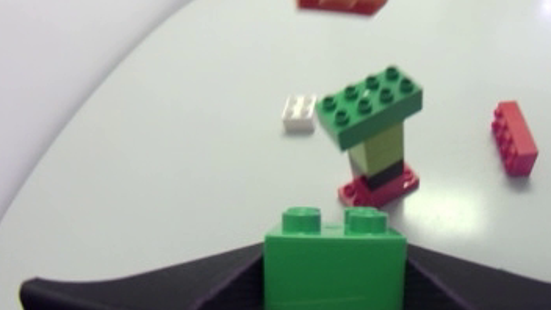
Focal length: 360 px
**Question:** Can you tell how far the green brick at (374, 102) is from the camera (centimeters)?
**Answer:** about 21.6 cm

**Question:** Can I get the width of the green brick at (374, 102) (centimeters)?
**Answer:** about 3.5 cm

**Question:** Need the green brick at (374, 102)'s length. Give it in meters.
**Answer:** about 0.062 m

